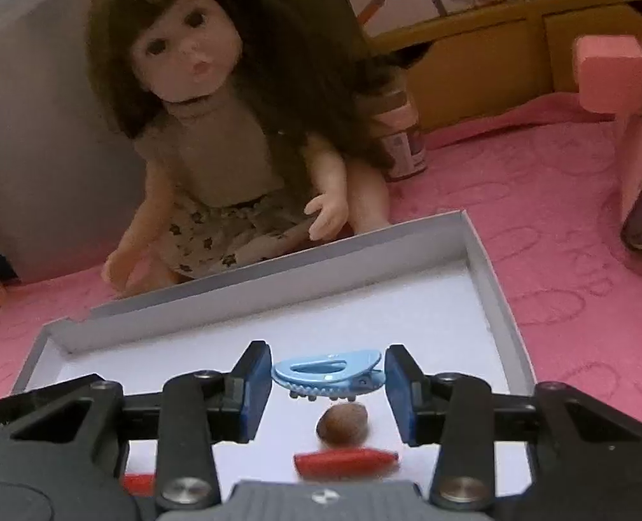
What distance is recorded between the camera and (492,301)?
8.10 inches

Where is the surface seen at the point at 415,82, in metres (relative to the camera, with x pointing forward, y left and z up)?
(0.333, -0.071, 0.133)

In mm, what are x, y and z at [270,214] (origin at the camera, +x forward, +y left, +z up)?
(319, 34, 31)

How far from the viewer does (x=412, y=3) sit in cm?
30.6

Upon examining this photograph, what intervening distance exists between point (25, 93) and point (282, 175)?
0.269m

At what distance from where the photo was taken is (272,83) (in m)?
0.273

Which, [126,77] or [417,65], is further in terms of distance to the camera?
[417,65]

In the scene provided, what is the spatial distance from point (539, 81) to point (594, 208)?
13.4 centimetres

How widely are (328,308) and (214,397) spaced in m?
0.172

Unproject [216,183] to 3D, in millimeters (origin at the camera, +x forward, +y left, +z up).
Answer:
(313, 71, 52)

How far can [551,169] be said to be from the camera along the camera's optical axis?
0.947 feet

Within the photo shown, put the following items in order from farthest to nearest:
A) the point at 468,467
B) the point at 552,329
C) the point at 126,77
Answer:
1. the point at 126,77
2. the point at 552,329
3. the point at 468,467

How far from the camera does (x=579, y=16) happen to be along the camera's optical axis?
28.9 cm

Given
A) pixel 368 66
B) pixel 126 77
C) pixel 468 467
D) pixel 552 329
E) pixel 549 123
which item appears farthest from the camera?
pixel 549 123

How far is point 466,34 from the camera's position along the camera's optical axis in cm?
31.1

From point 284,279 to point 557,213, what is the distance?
167 mm

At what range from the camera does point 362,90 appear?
0.290 metres

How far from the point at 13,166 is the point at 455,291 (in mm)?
416

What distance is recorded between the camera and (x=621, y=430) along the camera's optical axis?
0.067 m

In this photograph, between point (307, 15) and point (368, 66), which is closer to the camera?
point (307, 15)

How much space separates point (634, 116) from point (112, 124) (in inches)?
13.23

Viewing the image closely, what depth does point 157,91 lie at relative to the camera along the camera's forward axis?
0.265m

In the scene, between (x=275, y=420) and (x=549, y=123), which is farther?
(x=549, y=123)
